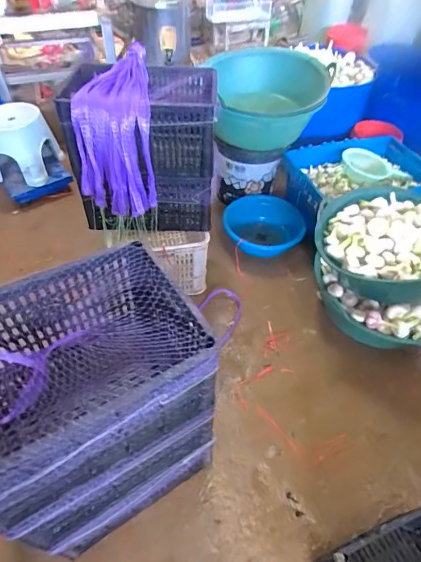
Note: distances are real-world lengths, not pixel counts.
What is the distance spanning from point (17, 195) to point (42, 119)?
0.388m

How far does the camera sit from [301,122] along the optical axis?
4.809ft

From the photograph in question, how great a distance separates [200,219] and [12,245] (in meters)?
0.977

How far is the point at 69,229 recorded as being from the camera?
1.754 m

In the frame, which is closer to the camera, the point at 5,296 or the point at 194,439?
the point at 5,296

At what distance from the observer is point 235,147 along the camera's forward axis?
5.175ft

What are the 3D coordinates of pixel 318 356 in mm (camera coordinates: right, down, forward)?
(404, 281, 1397)

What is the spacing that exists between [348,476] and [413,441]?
0.806ft

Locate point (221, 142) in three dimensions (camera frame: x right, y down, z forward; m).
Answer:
(0.044, -0.575, 1.558)

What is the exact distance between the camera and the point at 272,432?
1147 mm

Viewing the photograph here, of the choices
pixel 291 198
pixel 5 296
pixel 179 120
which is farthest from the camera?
pixel 291 198

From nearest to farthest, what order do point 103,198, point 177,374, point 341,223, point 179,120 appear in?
point 177,374 < point 179,120 < point 103,198 < point 341,223

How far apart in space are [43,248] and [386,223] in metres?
1.463

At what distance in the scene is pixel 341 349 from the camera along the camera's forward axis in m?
1.422

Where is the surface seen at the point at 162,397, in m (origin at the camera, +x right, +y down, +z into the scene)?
(-0.076, 0.183, 0.587)

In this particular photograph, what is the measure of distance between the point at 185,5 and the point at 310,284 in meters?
1.463

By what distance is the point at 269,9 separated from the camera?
2.398 meters

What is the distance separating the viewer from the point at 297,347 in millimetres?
1402

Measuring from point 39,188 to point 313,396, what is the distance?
1.575 metres

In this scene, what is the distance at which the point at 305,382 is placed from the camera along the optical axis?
1.315 metres

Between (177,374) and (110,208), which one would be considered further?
(110,208)

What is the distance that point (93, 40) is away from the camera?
7.754 ft

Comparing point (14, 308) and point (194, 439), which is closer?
point (14, 308)
